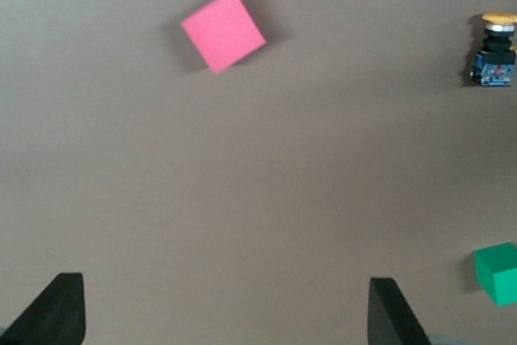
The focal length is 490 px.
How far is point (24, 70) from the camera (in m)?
0.525
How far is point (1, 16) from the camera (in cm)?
50.8
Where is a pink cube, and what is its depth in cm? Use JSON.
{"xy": [221, 28], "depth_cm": 46.4}
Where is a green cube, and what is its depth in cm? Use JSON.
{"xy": [505, 271], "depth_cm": 57.4}
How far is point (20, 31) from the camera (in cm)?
51.3
